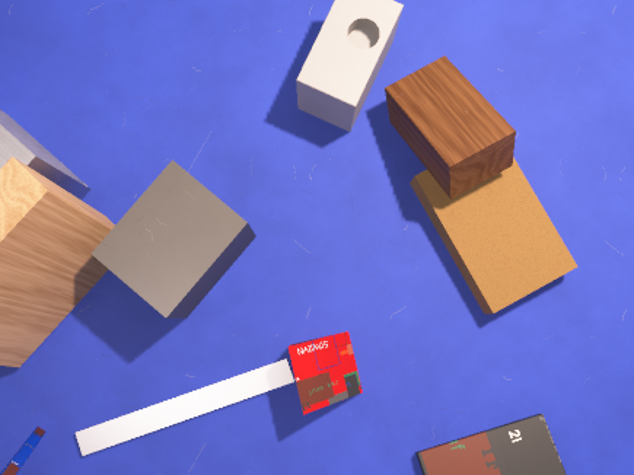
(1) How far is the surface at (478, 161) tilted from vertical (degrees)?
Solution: approx. 27 deg
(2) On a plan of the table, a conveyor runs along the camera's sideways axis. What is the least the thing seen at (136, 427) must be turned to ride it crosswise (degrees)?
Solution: approx. 66 deg
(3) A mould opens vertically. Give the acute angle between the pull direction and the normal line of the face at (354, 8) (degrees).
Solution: approx. 0 deg
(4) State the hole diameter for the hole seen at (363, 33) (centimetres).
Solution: approx. 2 centimetres
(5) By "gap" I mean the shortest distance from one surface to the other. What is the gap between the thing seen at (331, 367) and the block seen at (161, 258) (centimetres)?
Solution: approx. 7 centimetres
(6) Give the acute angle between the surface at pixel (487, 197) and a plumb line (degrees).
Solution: approx. 90 deg
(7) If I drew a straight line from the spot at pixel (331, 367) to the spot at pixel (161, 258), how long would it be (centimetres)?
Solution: approx. 13 centimetres
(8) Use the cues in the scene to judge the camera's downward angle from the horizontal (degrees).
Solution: approx. 82 deg
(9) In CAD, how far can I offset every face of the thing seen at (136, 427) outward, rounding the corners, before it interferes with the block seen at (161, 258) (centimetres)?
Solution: approx. 5 centimetres
